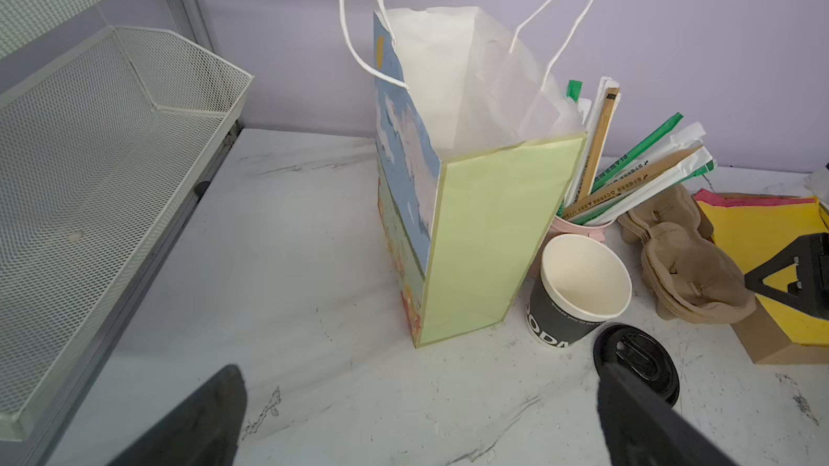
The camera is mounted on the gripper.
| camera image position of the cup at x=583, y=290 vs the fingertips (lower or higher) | higher |
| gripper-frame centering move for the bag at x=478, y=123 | right: 6.6 cm; down: 3.2 cm |
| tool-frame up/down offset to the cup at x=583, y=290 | down: 18.4 cm |
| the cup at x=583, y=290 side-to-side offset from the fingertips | right: 17.9 cm |
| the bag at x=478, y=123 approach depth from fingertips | 33.0 cm |
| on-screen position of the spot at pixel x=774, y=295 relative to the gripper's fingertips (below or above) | above |
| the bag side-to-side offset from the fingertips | right: 6.6 cm |
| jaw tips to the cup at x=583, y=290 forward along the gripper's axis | 23.8 cm |
